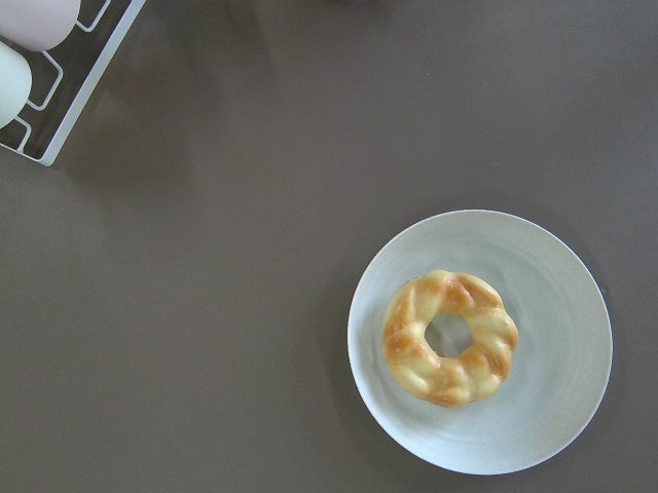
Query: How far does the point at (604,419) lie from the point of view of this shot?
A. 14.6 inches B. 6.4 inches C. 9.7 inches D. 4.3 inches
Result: A
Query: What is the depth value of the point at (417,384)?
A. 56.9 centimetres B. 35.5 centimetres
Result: B
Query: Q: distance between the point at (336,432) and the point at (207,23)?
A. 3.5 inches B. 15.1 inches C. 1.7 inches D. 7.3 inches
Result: B
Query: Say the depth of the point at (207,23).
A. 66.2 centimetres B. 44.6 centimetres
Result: B
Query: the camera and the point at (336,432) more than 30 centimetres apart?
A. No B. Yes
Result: B
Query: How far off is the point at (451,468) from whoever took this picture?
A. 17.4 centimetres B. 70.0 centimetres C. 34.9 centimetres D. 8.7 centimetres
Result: C
